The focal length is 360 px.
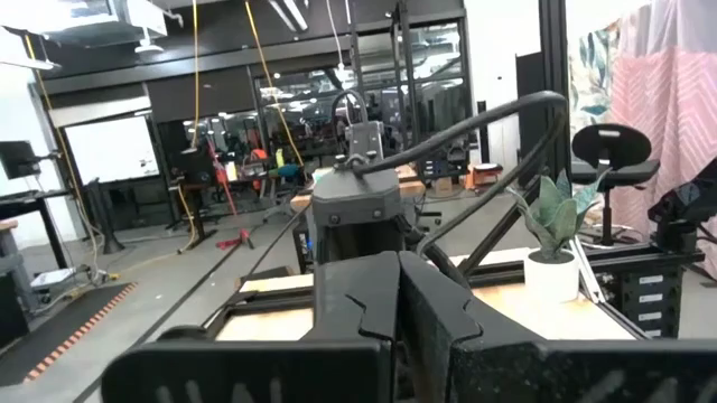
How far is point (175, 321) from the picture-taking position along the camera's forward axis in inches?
101.68

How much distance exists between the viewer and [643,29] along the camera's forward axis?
8.142 ft

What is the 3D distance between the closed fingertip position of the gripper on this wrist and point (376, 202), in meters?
0.112

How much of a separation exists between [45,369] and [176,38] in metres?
3.707

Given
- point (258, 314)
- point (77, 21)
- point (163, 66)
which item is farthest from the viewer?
point (163, 66)

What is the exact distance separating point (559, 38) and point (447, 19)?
398.6cm

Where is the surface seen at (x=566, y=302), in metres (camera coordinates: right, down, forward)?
(0.374, 0.180, 0.660)

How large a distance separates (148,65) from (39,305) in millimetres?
2894

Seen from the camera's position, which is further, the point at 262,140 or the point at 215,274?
the point at 262,140

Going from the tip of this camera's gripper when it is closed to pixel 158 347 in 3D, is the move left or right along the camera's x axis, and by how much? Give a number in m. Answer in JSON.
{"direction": "left", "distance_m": 0.030}

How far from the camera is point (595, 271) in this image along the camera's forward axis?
0.750 meters

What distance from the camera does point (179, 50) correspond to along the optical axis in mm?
4365

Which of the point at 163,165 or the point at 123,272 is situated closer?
the point at 123,272

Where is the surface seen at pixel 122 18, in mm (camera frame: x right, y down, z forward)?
(-2420, -1883, 3624)

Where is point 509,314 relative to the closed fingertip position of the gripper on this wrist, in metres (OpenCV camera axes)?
(0.257, 0.180, 0.547)

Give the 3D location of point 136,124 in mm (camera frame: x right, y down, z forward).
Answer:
(-2770, -980, 4407)

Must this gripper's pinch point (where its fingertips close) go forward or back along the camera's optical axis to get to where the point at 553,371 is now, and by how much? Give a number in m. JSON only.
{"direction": "back", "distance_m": 0.074}

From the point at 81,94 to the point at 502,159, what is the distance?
18.108ft

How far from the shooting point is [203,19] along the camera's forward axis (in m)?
4.289

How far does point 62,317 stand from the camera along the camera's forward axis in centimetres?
295.9

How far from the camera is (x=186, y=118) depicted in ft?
14.835

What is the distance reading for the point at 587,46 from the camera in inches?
127.44

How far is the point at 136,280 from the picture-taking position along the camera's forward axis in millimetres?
3552

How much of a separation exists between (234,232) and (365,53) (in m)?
2.707

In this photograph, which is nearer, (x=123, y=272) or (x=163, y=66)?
(x=123, y=272)

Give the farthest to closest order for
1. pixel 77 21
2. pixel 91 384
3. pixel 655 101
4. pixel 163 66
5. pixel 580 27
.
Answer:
pixel 163 66 > pixel 77 21 > pixel 580 27 > pixel 655 101 > pixel 91 384

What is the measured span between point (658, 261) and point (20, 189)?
469.7 centimetres
